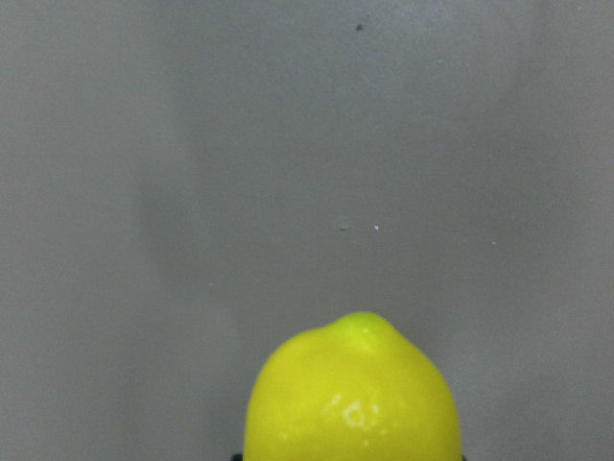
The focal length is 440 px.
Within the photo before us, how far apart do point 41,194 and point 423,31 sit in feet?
0.679

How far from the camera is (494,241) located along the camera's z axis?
0.210 meters

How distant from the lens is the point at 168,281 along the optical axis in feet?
0.743

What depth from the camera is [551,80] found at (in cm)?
20.2

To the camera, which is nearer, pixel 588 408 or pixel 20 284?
pixel 588 408

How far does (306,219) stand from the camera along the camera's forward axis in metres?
0.218

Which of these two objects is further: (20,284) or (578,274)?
(20,284)

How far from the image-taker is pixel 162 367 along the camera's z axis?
23.1cm

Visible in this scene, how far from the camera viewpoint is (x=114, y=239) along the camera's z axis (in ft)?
0.747

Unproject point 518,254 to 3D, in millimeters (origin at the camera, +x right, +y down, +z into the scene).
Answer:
(99, 12, 209)

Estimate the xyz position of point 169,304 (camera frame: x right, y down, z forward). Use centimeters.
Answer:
(-7.1, 3.9, 22.7)

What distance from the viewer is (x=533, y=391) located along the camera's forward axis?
212 millimetres

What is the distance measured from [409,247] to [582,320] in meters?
0.088

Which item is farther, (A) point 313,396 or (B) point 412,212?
(B) point 412,212

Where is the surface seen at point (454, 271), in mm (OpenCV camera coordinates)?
(70, 20, 212)

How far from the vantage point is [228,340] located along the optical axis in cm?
22.6

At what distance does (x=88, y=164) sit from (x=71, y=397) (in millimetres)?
124

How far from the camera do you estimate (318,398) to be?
0.135 m

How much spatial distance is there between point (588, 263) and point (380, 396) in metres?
0.135

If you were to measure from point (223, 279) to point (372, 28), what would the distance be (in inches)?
5.54

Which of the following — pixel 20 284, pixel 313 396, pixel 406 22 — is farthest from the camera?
pixel 20 284

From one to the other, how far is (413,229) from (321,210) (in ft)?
0.148

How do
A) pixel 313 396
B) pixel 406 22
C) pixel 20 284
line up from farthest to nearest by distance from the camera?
pixel 20 284 → pixel 406 22 → pixel 313 396
